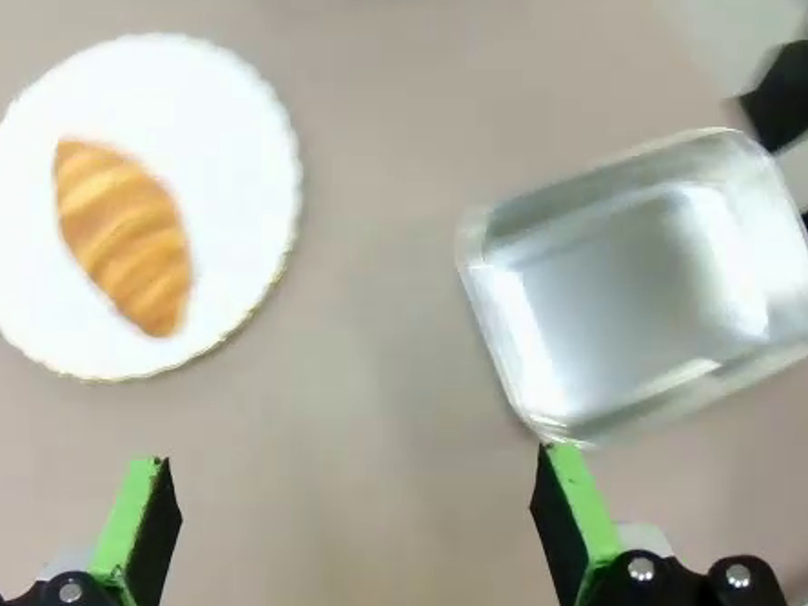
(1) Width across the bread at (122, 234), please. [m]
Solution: about 0.067 meters
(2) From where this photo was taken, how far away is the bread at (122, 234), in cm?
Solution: about 34.5 centimeters
